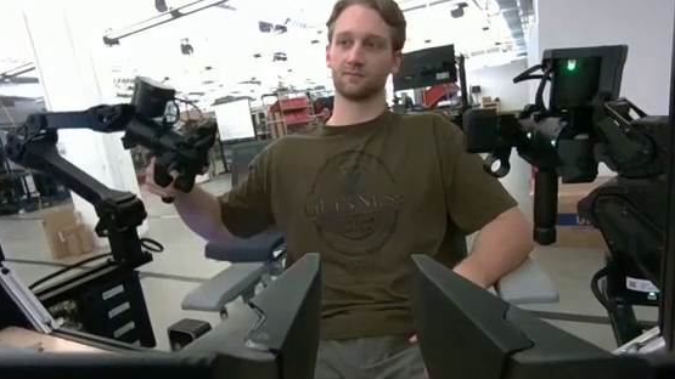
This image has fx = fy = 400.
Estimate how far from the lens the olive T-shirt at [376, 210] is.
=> 25.8 in
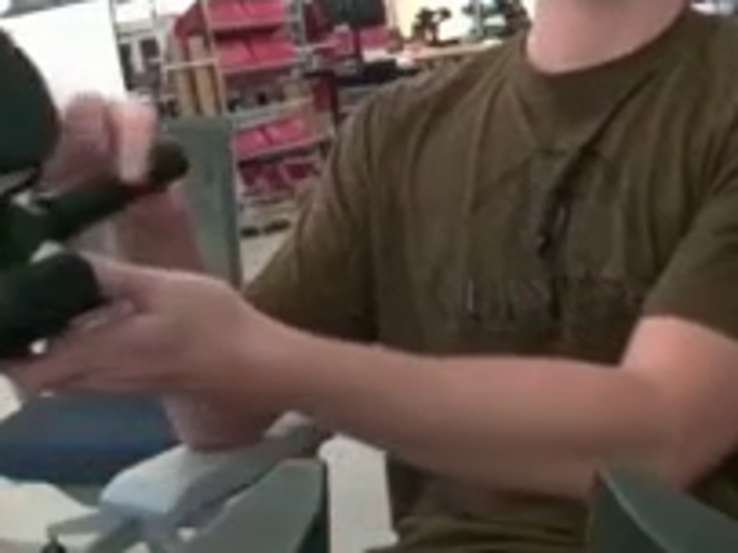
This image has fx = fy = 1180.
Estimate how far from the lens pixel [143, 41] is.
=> 171.4 in
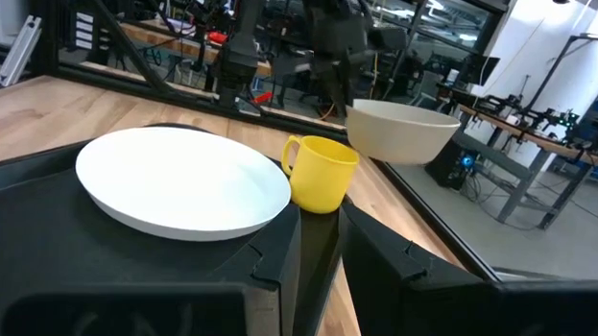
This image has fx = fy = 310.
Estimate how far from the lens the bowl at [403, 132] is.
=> 15.5 in
